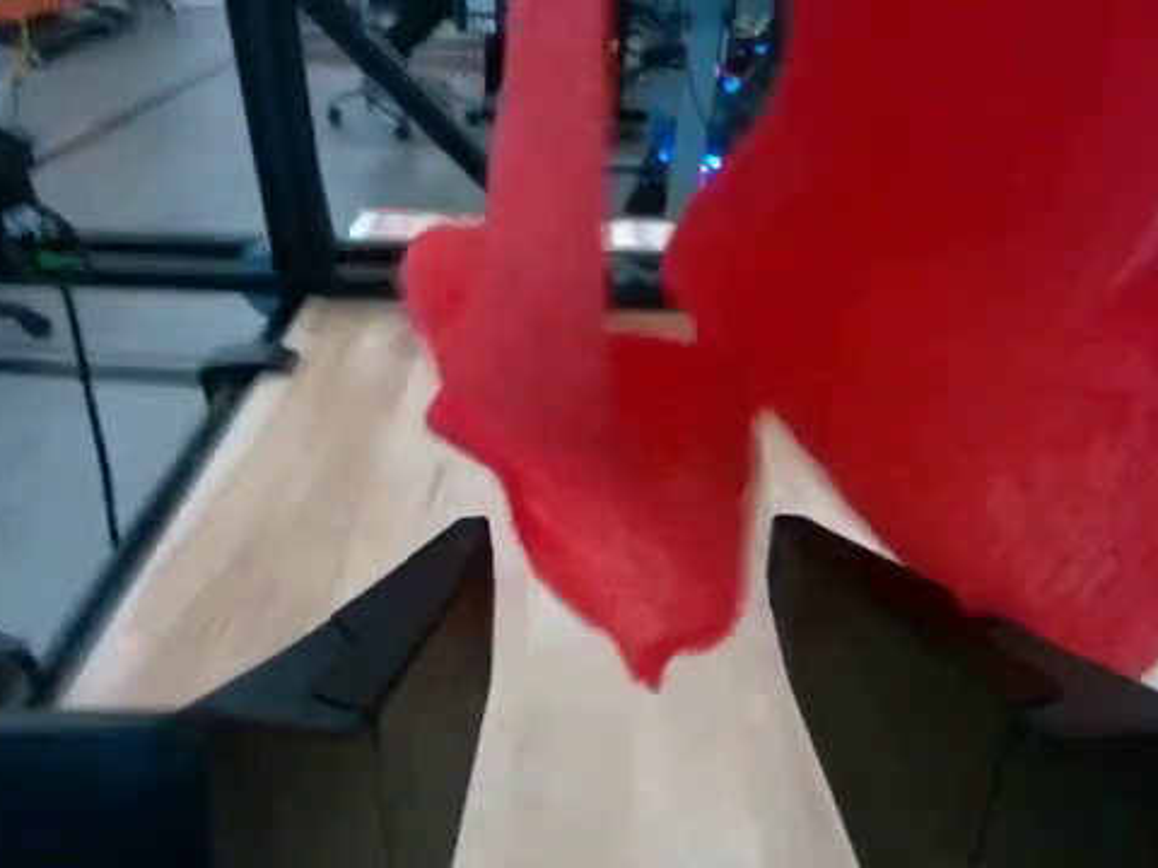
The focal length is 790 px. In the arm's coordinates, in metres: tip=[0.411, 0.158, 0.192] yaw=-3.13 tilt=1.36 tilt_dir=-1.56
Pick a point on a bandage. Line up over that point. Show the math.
Bandage: at (633, 579)
Going straight down, the gripper lands at: (634, 561)
Offset right in the picture ≈ 0.000 m
Offset up in the picture ≈ 0.000 m
Picture right, in the arm's axes = (cos(yaw), sin(yaw)) = (cos(-3.13), sin(-3.13)) = (-1.000, -0.012)
Picture up, in the arm's axes = (-sin(yaw), cos(yaw)) = (0.012, -1.000)
Move = offset right * picture right + offset up * picture up = 0.000 * (-1.000, -0.012) + 0.000 * (0.012, -1.000) = (0.000, 0.000) m
Target = tip + move = (0.411, 0.158) + (0.000, 0.000) = (0.411, 0.158) m
Length of the move = sqrt(0.000^2 + 0.000^2) = 0.000 m
Lined up to begin with (within 0.02 m)? 0.000 < 0.02, so yes
